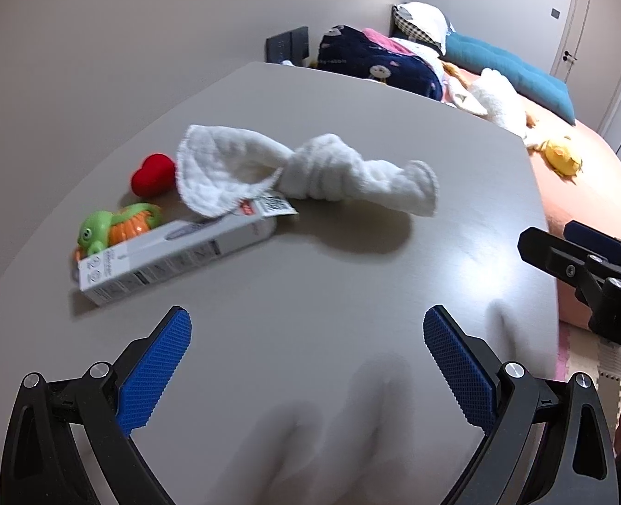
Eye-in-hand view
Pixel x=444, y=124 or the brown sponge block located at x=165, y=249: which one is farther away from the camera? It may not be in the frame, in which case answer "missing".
missing
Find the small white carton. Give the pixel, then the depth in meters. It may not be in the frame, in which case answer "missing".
x=178, y=261, 0.174 m
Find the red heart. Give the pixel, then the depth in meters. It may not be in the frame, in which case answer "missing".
x=153, y=175, 0.213 m
